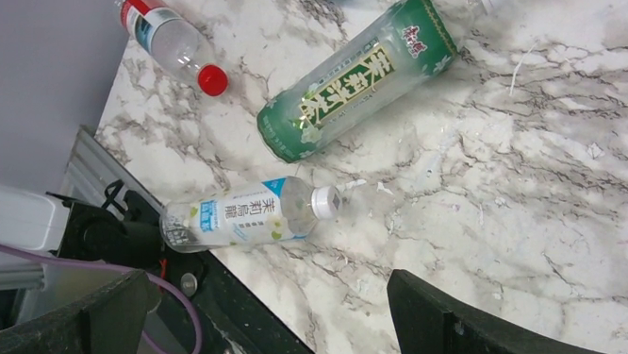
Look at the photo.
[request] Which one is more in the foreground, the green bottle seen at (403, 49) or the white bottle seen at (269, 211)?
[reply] The green bottle is the nearer one.
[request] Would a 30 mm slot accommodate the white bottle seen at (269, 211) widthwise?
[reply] no
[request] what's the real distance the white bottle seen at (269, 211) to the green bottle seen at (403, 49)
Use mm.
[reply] roughly 172 mm
